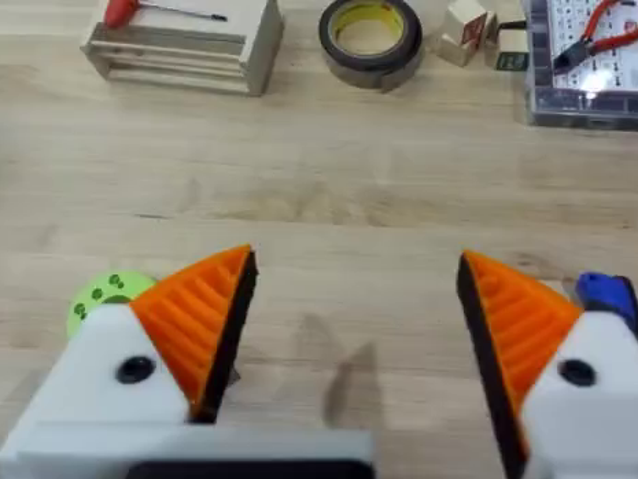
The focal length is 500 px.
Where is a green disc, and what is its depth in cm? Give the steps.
Location: (115, 287)
Edge pixels: (68, 317), (139, 273)
Apparent size = √((139 − 68)² + (317 − 273)²) = 84 px
True size ≈ 7.1 cm
Distance from the camera = focal length × true size / apparent size = 500 × 7.1 / 84 = 42.3 cm
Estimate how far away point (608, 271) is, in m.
0.454
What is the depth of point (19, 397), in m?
0.441
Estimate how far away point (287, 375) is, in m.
0.435
